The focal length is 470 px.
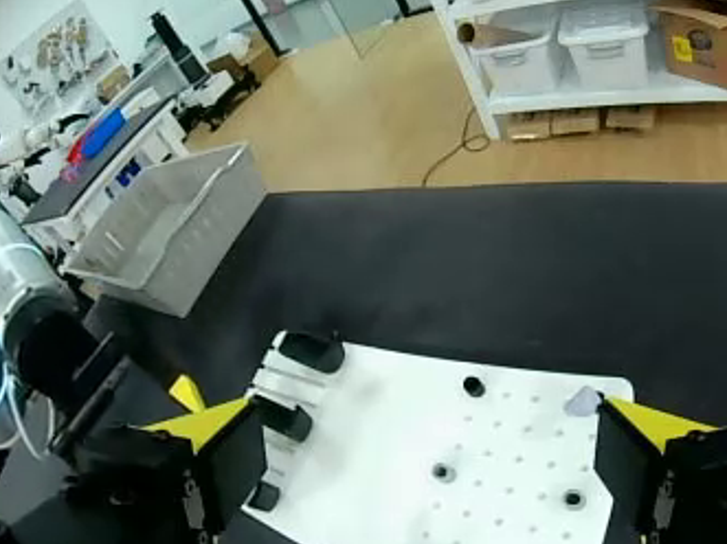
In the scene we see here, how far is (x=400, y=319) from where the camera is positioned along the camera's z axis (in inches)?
14.53

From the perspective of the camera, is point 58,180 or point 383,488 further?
point 58,180

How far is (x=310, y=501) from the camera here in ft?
0.969

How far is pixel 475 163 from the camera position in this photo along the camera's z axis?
1720 mm

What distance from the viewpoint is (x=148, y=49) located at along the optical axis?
4.073 metres

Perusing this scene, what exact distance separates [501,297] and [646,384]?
0.128 m

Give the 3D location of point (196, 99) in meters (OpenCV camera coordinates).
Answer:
(-1.476, -1.427, 3.614)

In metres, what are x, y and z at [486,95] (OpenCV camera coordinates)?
(0.452, -0.672, 1.628)

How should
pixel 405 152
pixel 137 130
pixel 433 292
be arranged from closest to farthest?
pixel 433 292 → pixel 137 130 → pixel 405 152

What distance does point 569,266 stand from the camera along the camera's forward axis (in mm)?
316

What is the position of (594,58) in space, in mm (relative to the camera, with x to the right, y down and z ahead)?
(731, -703, 1263)

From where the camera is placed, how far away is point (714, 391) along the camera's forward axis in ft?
0.673

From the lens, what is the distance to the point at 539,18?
4.720 ft

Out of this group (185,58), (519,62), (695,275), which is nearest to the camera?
(695,275)

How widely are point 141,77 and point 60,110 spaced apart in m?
0.918

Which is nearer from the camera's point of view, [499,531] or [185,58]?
[499,531]

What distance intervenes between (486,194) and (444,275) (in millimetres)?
96

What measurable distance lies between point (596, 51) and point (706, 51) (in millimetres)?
374

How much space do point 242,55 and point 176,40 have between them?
0.646 m

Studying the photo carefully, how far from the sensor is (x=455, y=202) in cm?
42.6

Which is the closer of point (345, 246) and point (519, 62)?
point (345, 246)

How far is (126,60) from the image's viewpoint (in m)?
3.964

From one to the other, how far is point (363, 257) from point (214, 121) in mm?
3699
